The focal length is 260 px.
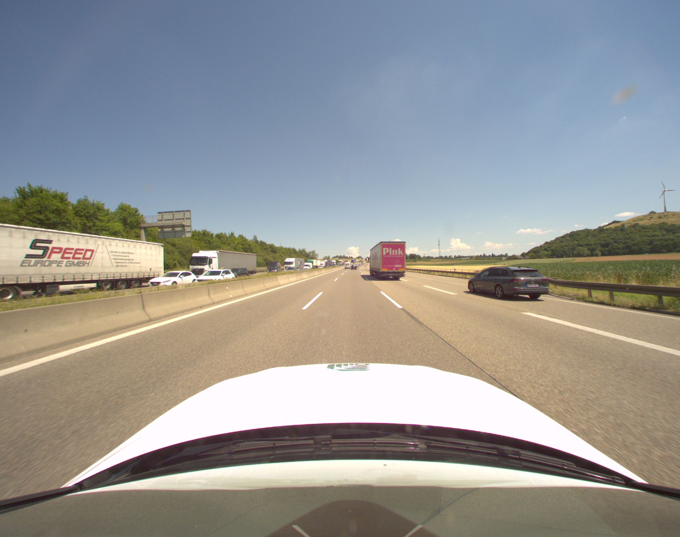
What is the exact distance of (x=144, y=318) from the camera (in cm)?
754

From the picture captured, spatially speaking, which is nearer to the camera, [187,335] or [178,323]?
[187,335]

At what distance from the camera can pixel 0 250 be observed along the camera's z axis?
45.6 ft

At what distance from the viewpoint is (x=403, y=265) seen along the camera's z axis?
25574 mm

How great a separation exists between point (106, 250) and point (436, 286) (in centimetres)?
2459

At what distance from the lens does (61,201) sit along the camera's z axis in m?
38.2

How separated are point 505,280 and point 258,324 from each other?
10443 mm

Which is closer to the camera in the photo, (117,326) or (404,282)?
(117,326)

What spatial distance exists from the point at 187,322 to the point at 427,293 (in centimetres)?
1157

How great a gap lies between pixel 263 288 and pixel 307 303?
7.58 metres

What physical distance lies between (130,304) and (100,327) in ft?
3.53

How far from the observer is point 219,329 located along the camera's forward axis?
6.65m

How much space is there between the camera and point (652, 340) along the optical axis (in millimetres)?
4971

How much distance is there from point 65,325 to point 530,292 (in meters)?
13.8

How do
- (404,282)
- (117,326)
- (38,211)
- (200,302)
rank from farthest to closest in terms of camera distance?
1. (38,211)
2. (404,282)
3. (200,302)
4. (117,326)

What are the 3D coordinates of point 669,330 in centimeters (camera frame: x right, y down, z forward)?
(747, 139, 575)

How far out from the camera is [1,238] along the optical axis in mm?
13938

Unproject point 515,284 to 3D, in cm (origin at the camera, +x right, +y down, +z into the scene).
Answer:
(728, 64, 1064)

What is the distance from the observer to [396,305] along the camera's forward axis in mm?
10013

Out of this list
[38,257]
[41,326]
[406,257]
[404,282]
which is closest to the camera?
[41,326]

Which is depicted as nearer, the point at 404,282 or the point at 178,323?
the point at 178,323

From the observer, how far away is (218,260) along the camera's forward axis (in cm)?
3576

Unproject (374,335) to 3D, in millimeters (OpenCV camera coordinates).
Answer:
(762, 1447, 5649)
